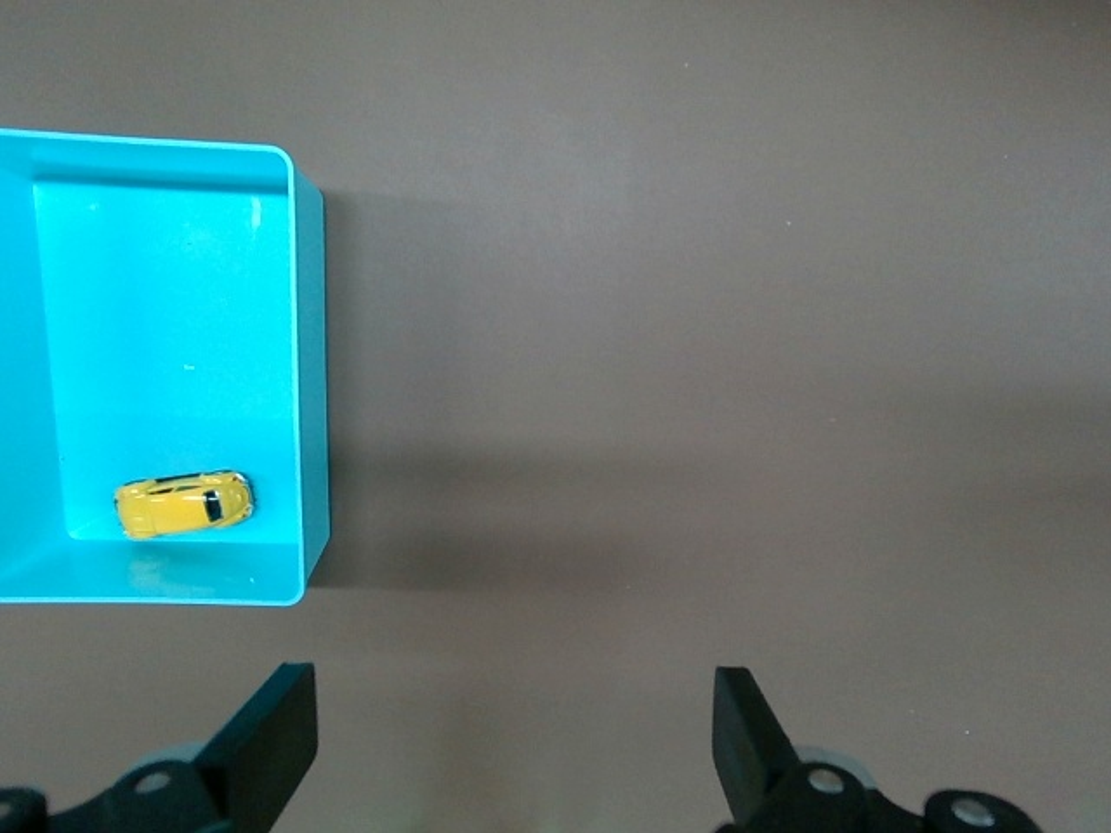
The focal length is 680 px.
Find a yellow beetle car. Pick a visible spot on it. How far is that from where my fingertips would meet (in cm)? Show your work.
Where the fingertips would meet: pixel (518, 678), depth ≈ 16.4 cm
Yellow beetle car: pixel (186, 502), depth ≈ 54.1 cm
Ahead = object depth - fingertip depth = 54.1 - 16.4 = 37.7 cm
Right of the fingertips ≈ -29.3 cm
Down from the fingertips ≈ 0.1 cm
Straight-line distance = √(ahead² + right² + down²) = √(37.7² + (-29.3)² + 0.1²) = 47.7 cm
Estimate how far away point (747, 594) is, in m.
0.62
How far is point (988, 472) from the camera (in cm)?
61.5
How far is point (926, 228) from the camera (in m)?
0.57
